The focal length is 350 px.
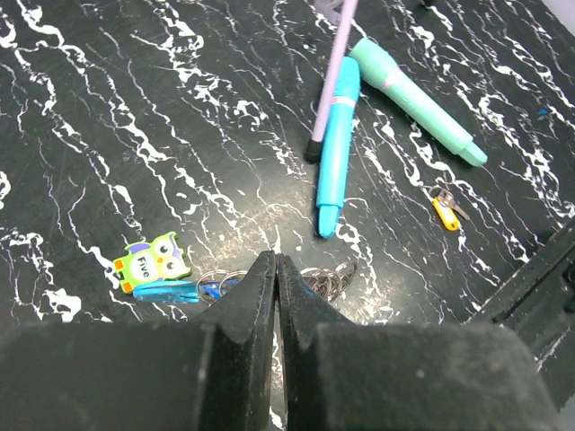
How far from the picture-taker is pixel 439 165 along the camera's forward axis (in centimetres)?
48.3

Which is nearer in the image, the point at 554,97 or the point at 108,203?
the point at 108,203

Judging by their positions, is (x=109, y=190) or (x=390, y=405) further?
(x=109, y=190)

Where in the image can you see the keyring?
(323, 280)

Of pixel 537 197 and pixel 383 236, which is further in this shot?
pixel 537 197

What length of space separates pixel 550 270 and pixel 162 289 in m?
0.505

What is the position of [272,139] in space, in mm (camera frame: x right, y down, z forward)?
(-10, -100, 448)

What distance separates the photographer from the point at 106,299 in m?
0.366

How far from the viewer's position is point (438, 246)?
0.452 metres

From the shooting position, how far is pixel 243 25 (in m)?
0.484

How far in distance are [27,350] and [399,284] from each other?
436 mm

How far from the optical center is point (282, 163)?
442 millimetres

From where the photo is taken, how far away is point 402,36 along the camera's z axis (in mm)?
531

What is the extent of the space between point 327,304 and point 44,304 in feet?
1.218

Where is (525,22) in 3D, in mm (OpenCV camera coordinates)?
(413, -330, 588)

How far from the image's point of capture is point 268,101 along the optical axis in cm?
46.0

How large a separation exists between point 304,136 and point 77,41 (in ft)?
1.007

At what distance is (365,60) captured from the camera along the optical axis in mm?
461
